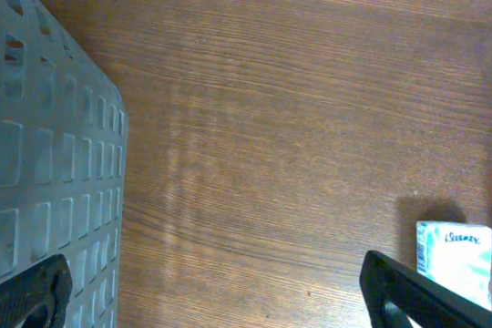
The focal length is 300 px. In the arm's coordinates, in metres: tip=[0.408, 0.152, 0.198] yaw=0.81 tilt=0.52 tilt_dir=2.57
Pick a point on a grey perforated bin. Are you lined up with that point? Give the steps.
Grey perforated bin: pixel (27, 119)
Spot straight below the gripper: (238, 208)
Offset right in the picture ≈ -0.088 m
Offset up in the picture ≈ 0.055 m
Picture right, in the arm's axes = (cos(yaw), sin(yaw)) = (cos(0.81), sin(0.81)) = (0.689, 0.724)
Picture up, in the arm's axes = (-sin(yaw), cos(yaw)) = (-0.724, 0.689)
Move = offset right * picture right + offset up * picture up = -0.088 * (0.689, 0.724) + 0.055 * (-0.724, 0.689) = (-0.100, -0.026) m
New position = tip + move = (0.408, 0.152) + (-0.100, -0.026) = (0.308, 0.126) m
Length of the move = sqrt((-0.100)^2 + (-0.026)^2) = 0.103 m
Lined up (within 0.02 m)? 0.103 >= 0.02, so no
